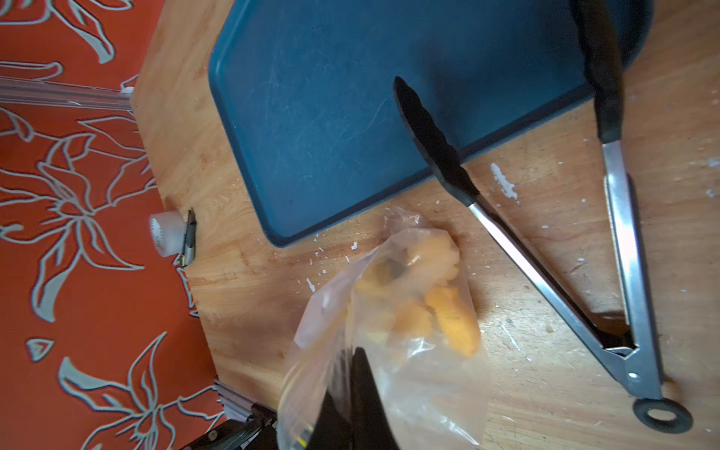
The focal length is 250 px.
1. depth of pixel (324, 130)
approx. 0.266 m
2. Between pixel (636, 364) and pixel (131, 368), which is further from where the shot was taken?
pixel (131, 368)
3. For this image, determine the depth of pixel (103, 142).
approx. 0.615 m
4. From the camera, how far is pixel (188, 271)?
approx. 0.625 m
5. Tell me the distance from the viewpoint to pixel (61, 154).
approx. 0.561 m
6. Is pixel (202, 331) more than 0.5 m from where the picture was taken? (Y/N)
Y
